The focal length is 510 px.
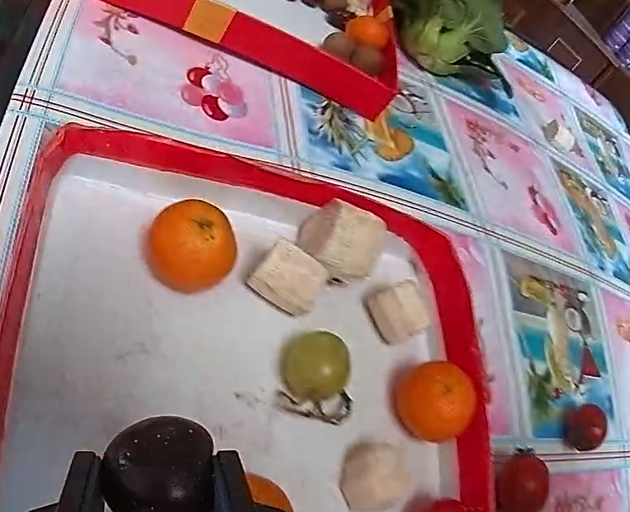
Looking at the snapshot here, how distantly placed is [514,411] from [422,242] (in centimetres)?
11.5

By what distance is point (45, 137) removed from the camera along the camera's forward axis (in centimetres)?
20.5

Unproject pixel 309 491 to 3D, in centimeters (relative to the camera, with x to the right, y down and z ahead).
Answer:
(0.2, 9.2, 18.7)

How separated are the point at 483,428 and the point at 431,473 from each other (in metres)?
0.033

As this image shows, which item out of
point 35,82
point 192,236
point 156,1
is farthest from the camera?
point 156,1

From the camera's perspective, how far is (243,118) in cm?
28.7

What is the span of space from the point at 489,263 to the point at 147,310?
0.759 feet

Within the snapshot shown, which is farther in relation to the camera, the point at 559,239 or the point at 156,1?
the point at 559,239

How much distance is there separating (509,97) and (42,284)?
451 mm

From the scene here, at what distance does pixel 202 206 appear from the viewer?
190 mm

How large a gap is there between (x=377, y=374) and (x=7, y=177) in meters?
0.187

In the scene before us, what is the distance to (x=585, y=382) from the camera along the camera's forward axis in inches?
13.18

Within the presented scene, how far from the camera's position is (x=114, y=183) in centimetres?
20.9

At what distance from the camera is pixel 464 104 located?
438 millimetres

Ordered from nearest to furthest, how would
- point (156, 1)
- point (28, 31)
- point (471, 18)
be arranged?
point (28, 31), point (156, 1), point (471, 18)

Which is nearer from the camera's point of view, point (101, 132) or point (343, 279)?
point (101, 132)

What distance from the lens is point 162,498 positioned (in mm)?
97

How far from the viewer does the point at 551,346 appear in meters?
0.328

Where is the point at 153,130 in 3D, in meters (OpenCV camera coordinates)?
(-0.079, -0.066, 0.247)

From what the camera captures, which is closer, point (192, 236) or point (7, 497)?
point (7, 497)

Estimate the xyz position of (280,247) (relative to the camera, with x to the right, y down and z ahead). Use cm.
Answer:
(-1.4, -0.3, 20.7)

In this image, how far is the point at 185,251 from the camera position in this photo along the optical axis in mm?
181

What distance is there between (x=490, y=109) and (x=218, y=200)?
344 millimetres
